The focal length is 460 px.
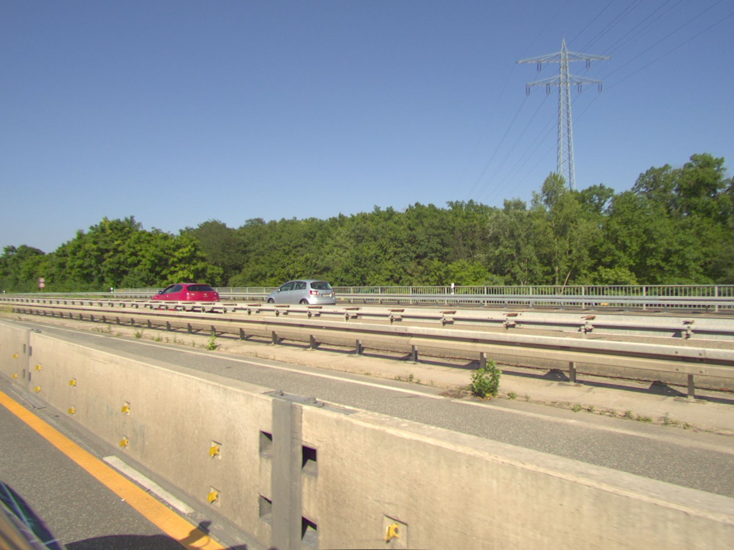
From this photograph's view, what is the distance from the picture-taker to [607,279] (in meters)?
42.7

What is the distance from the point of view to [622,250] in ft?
150

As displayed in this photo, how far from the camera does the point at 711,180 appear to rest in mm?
52507

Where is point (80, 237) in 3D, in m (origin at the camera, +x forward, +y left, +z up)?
(66.04, 40.81, 5.25)

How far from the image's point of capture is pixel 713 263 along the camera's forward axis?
47.2 metres

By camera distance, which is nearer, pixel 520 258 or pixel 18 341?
pixel 18 341

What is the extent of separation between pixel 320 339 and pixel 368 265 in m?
39.1

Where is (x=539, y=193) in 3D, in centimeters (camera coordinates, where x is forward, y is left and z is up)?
(4419, -1681, 773)

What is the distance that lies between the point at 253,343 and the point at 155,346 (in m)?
2.92

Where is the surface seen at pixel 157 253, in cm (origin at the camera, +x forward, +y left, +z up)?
(5714, 2590, 254)

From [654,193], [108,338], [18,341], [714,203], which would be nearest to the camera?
[18,341]

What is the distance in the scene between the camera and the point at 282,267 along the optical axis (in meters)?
60.5

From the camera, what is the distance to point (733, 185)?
5131 centimetres

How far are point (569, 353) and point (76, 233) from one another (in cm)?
7527

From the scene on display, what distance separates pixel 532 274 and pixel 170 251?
142 ft

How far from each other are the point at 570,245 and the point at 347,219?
29.7 meters

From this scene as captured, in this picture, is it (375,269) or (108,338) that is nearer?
(108,338)

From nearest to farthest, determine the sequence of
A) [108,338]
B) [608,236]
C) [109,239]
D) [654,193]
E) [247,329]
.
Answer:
[247,329] < [108,338] < [608,236] < [654,193] < [109,239]

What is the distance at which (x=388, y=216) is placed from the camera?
63.5 m

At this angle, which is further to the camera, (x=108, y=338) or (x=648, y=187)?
(x=648, y=187)

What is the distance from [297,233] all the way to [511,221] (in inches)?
1339

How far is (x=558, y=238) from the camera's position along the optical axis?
4378 cm

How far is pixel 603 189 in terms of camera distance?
6223 cm
